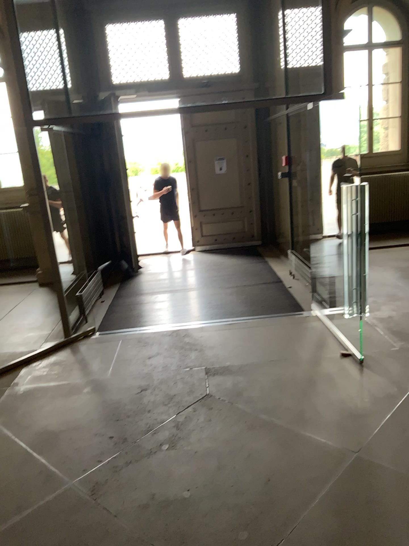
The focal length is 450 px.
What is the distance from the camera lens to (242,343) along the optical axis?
4582 mm

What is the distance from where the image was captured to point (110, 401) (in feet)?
12.1

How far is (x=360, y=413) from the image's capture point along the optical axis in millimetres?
3229

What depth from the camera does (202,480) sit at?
2.72 meters

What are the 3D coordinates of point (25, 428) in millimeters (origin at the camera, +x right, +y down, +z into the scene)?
(-1356, 1185, 3428)

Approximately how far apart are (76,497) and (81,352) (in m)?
2.16

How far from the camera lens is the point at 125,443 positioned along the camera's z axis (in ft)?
10.3

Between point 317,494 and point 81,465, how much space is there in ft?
4.91

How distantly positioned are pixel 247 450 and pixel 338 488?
62cm

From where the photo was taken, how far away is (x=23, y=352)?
470 cm

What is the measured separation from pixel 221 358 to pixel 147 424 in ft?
3.80

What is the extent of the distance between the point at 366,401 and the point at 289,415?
604 millimetres

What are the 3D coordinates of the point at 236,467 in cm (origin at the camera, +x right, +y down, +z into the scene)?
(19, 120, 280)

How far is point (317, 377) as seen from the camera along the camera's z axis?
149 inches

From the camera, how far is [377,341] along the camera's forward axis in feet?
14.4

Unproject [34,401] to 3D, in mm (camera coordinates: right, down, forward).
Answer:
(-1437, 1086, 3812)

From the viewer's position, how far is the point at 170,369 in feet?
13.6
